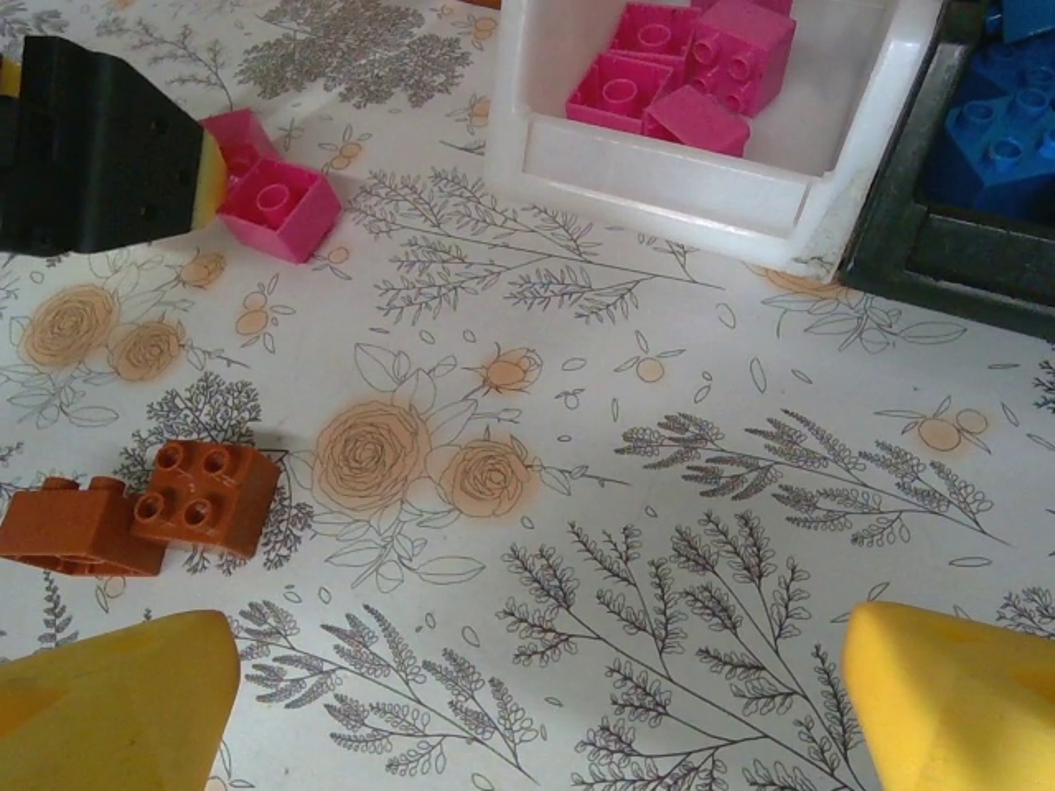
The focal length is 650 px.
Which way, rightward or leftward in the camera's view, must the pink lego at (686, 116) be slid to knock into the orange-brown lego at (210, 490)?
leftward
To slide the pink lego at (686, 116) away from the orange-brown lego at (210, 490), which way do I push it, right or left, from the camera's view?
right
